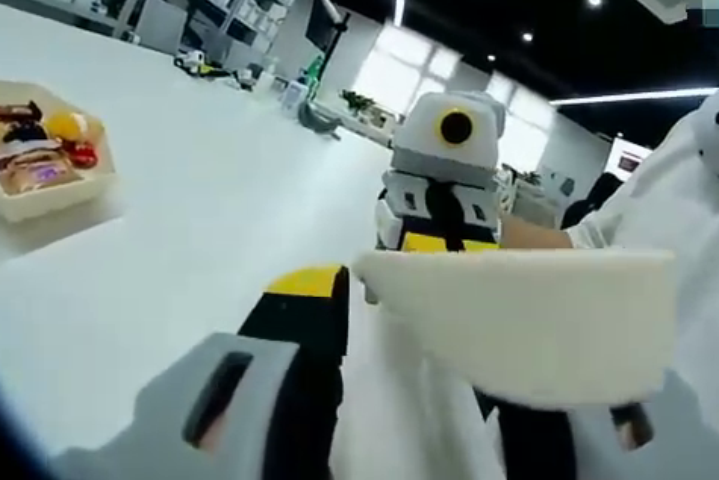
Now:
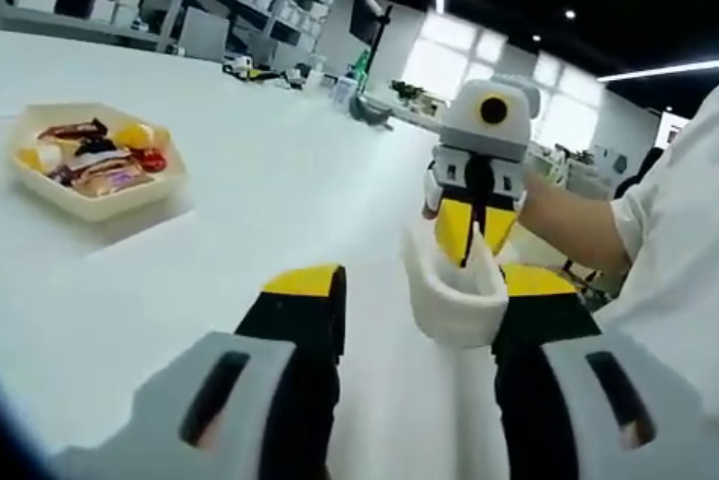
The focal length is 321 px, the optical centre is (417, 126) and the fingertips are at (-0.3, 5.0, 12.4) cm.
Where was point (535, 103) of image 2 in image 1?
[500, 122]
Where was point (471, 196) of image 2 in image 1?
[439, 228]
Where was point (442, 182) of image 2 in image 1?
[401, 213]
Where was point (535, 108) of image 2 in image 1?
[500, 127]
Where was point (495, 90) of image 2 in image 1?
[458, 104]
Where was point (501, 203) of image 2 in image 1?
[478, 235]
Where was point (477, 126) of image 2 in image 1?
[437, 146]
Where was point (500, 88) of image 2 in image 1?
[463, 102]
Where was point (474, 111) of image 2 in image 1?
[434, 127]
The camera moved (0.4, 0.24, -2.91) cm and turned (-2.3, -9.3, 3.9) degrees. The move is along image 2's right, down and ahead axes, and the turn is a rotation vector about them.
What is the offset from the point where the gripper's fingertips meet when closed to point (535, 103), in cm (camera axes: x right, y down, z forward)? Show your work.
Match in image 1: (500, 122)
Lens distortion: too large to triangulate
Depth by eye ≈ 28.8 cm
Right of the camera ≈ 11.1 cm
Down from the camera ≈ -2.2 cm
Offset = (right, down, depth) - fingertips = (11.1, -2.2, 28.8) - (-0.3, 5.0, 12.4) = (11.4, -7.2, 16.4) cm
Would closing now pinch that exact spot? no
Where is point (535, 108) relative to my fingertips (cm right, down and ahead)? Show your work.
Match in image 1: (500, 127)
Lens distortion: too large to triangulate
Depth by eye ≈ 28.8 cm
Right of the camera ≈ 11.1 cm
Down from the camera ≈ -1.7 cm
Offset = (right, down, depth) - fingertips = (11.1, -1.7, 28.8) - (-0.3, 5.0, 12.4) = (11.4, -6.7, 16.4) cm
Would closing now pinch that exact spot? no
